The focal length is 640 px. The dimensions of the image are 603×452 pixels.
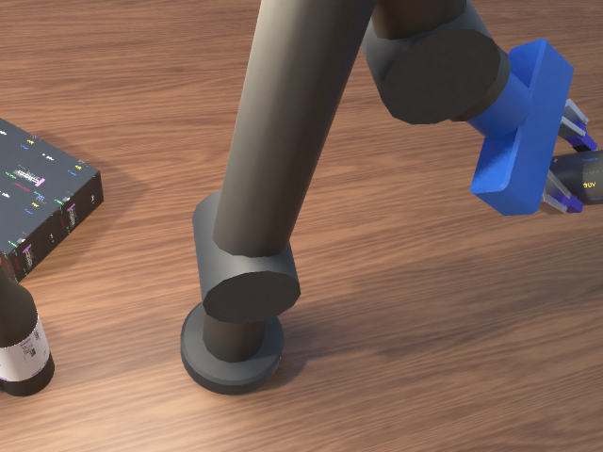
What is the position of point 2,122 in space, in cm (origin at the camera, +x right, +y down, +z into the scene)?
(-40.2, -13.9, 86.4)

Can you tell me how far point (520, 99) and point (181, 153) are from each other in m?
0.56

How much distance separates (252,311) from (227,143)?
0.44 meters

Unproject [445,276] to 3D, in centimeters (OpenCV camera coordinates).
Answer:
(20.1, 7.0, 89.8)

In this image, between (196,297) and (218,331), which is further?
(196,297)

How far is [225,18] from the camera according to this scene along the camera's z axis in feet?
3.91

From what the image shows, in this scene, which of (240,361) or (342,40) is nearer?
(342,40)

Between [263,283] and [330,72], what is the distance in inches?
8.96

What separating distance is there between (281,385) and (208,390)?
3.36 inches

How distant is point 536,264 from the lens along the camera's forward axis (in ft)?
3.08

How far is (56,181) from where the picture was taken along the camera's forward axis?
0.82 metres

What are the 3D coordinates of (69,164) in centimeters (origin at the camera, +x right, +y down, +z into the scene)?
(-30.2, -8.0, 83.7)

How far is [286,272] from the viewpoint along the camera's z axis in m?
0.58

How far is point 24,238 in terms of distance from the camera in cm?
75.7

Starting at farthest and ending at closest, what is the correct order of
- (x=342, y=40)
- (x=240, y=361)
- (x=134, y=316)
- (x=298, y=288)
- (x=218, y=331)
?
(x=134, y=316)
(x=240, y=361)
(x=218, y=331)
(x=298, y=288)
(x=342, y=40)

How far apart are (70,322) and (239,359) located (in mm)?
214

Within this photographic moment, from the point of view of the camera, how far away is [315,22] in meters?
0.39

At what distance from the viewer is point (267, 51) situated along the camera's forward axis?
0.42 m

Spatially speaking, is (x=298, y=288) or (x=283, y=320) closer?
(x=298, y=288)

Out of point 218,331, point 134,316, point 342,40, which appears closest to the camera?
point 342,40

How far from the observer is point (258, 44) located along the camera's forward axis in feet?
1.39

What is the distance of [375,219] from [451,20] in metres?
0.51

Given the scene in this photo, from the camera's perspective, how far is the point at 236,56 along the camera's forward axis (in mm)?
1126
